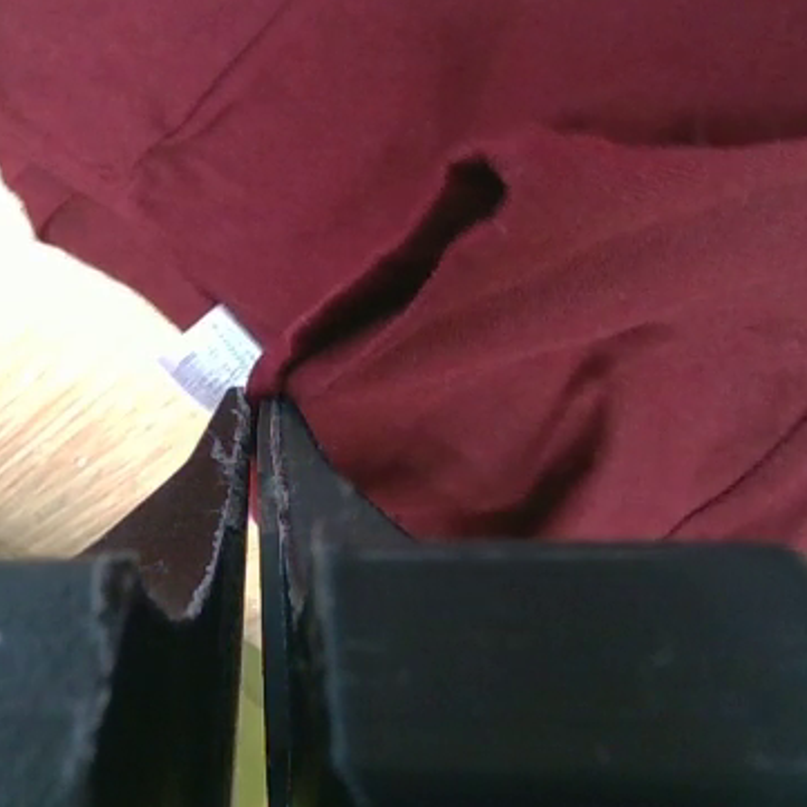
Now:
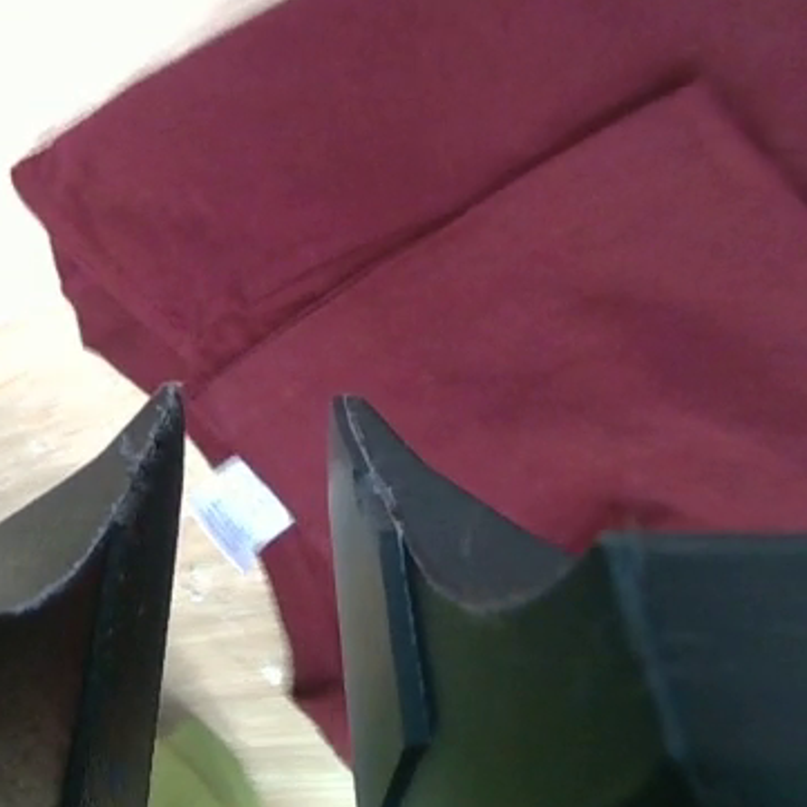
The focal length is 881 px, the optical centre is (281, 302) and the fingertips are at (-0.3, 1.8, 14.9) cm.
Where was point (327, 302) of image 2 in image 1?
[244, 101]
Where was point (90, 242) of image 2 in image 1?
[13, 116]
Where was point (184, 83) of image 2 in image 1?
out of view
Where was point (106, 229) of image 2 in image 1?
[23, 96]
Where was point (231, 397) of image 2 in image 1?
[177, 242]
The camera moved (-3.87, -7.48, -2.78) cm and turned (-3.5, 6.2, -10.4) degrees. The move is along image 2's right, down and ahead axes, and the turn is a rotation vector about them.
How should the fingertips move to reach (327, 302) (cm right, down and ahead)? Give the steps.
Same point in image 1: (244, 101)
Lens distortion: small
Corrected for the turn = (244, 101) rotated by (3.5, -6.2, 10.4) degrees = (190, 30)
Disparity in y = 30 − 302 = -272 px
Pixels from centre = 30 − 302 = -272 px
Depth = (focal length × move down − pixels from centre × move ahead) ÷ disparity = (881 × (-7.48) − (-272) × (-2.78)) ÷ (-272) = (-6589.88 − 756.16) ÷ (-272) = -7346.04 ÷ (-272) = 27.0 cm
Right of the camera = (x − centre x) × depth ÷ focal length = (327 − 281) × 27.0 ÷ 881 = 1.4 cm
Down from the camera = (y − centre y) × depth ÷ focal length = (302 − 302) × 27.0 ÷ 881 = 0.0 cm
From the fingertips = (right, down, depth) − fingertips = (1.4, 0.0, 27.0) − (-0.3, 1.8, 14.9) = (1.7, -1.8, 12.1) cm
Between the fingers? no
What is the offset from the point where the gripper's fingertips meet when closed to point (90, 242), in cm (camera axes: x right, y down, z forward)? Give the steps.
Same point in image 1: (13, 116)
Lens distortion: small
Corrected for the turn = (13, 116) rotated by (3.5, -6.2, 10.4) degrees = (-54, -6)
Disparity in y = -6 − 242 = -248 px
Pixels from centre = -6 − 302 = -308 px
Depth = (focal length × move down − pixels from centre × move ahead) ÷ disparity = (881 × (-7.48) − (-308) × (-2.78)) ÷ (-248) = (-6589.88 − 856.24) ÷ (-248) = -7446.12 ÷ (-248) = 30.0 cm
Right of the camera = (x − centre x) × depth ÷ focal length = (90 − 281) × 30.0 ÷ 881 = -6.5 cm
Down from the camera = (y − centre y) × depth ÷ focal length = (242 − 302) × 30.0 ÷ 881 = -2.0 cm
From the fingertips = (right, down, depth) − fingertips = (-6.5, -2.0, 30.0) − (-0.3, 1.8, 14.9) = (-6.2, -3.8, 15.1) cm
Between the fingers? no
